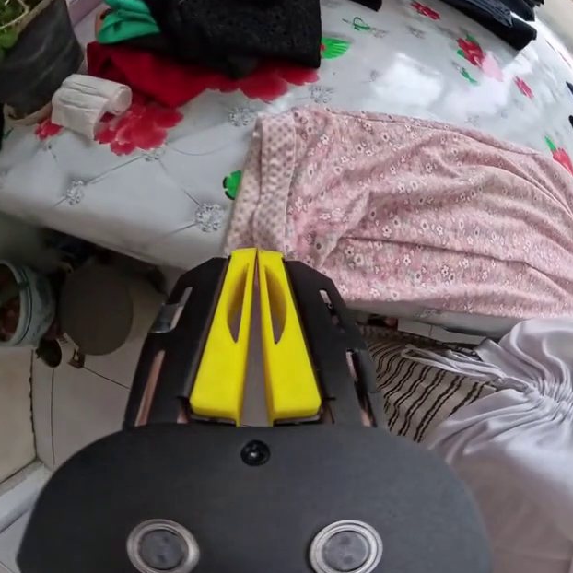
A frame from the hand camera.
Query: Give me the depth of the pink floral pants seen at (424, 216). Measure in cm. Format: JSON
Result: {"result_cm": 28}
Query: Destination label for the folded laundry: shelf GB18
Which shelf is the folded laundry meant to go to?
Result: The folded laundry should go to shelf GB18.
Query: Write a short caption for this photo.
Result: Gripper facing clothes on a flowered tablecloth
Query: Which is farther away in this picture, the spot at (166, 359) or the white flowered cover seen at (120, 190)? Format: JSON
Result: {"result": "white flowered cover seen at (120, 190)"}
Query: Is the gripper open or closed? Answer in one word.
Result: Closed
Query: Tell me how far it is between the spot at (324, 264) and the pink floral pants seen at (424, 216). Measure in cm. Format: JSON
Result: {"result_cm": 14}
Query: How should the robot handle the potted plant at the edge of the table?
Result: Hold it by the pot and keep it upright so that no soil spills.
